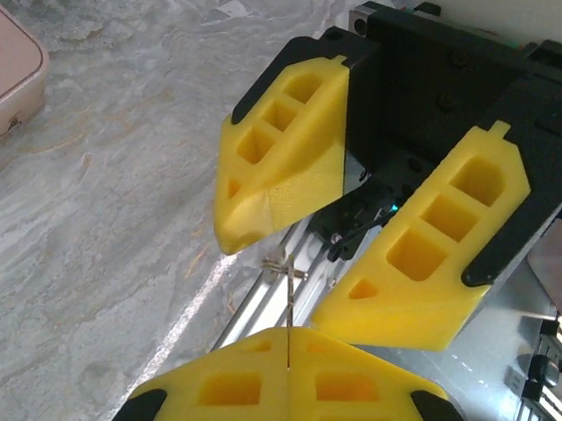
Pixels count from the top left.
- the spot at pixel (453,182) camera distance: 9.3cm
- the spot at pixel (502,199) camera distance: 8.7cm
- the spot at pixel (326,264) camera distance: 46.3cm
- the spot at pixel (374,221) camera distance: 46.0cm
- the spot at pixel (17,202) camera distance: 31.1cm
- the spot at pixel (392,303) camera distance: 8.7cm
- the spot at pixel (157,304) depth estimate: 35.9cm
